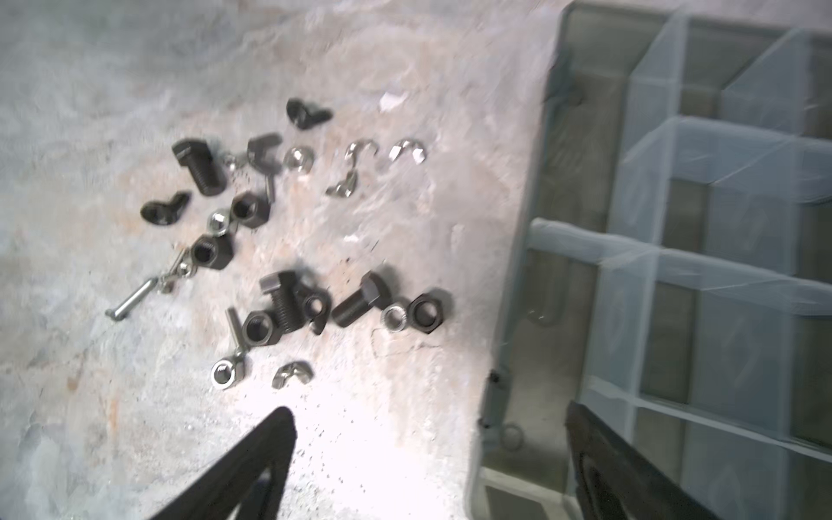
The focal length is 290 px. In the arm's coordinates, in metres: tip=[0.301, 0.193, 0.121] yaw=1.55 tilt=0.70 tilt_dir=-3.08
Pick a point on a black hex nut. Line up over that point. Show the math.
Black hex nut: pixel (212, 250)
Spot straight below the gripper: (430, 375)
Error right in the image ≈ -0.173 m
Error up in the image ≈ 0.084 m
Image right, in the arm's axes = (cos(yaw), sin(yaw)) = (cos(1.55), sin(1.55)) = (0.021, 1.000)
Image up, in the arm's axes = (-sin(yaw), cos(yaw)) = (-1.000, 0.021)
Move = error right × image right + error up × image up = -0.173 × (0.021, 1.000) + 0.084 × (-1.000, 0.021) = (-0.088, -0.171) m
Target = tip + move = (0.301, 0.193) + (-0.088, -0.171) = (0.213, 0.022) m
Length of the move = √((-0.088)² + (-0.171)²) = 0.192 m
Lined up to begin with (within 0.02 m)? 0.192 ≥ 0.02, so no
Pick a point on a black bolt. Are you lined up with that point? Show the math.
Black bolt: pixel (192, 152)
Spot straight below the gripper: (430, 375)
Error right in the image ≈ -0.192 m
Error up in the image ≈ 0.157 m
Image right, in the arm's axes = (cos(yaw), sin(yaw)) = (cos(1.55), sin(1.55)) = (0.021, 1.000)
Image up, in the arm's axes = (-sin(yaw), cos(yaw)) = (-1.000, 0.021)
Move = error right × image right + error up × image up = -0.192 × (0.021, 1.000) + 0.157 × (-1.000, 0.021) = (-0.161, -0.189) m
Target = tip + move = (0.301, 0.193) + (-0.161, -0.189) = (0.140, 0.004) m
Length of the move = √((-0.161)² + (-0.189)²) = 0.248 m
Lined up (within 0.02 m)? 0.248 ≥ 0.02, so no
